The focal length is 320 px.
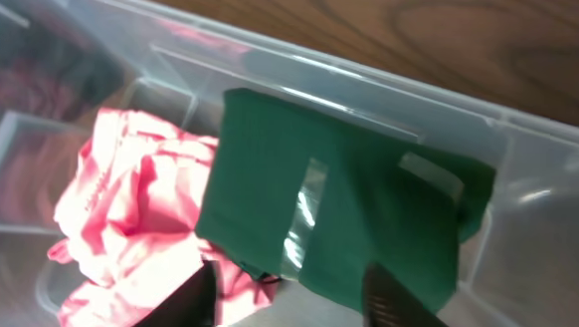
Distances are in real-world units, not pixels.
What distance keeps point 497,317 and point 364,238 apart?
0.15 meters

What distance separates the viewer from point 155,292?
0.756 feet

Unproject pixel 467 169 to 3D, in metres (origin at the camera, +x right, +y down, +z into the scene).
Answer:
(0.100, 0.004, 0.179)

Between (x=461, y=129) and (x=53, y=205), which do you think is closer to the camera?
(x=461, y=129)

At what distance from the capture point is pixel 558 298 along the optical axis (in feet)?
0.78

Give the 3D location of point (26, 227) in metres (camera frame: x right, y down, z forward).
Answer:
(-0.208, 0.051, 0.254)

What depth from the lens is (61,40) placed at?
0.760 feet

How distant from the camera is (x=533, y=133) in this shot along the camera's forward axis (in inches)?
5.47

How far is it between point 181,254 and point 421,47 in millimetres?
264

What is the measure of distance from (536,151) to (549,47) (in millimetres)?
183

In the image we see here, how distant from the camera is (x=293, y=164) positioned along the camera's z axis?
20.5 centimetres

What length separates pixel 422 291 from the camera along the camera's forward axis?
176 millimetres

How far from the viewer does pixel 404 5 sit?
298mm

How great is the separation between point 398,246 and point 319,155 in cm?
7.0

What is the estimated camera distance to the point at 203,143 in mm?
272

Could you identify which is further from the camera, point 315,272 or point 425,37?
point 425,37

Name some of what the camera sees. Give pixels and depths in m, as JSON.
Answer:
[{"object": "green garment", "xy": [345, 209], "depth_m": 0.193}]

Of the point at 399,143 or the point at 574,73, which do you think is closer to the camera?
the point at 399,143
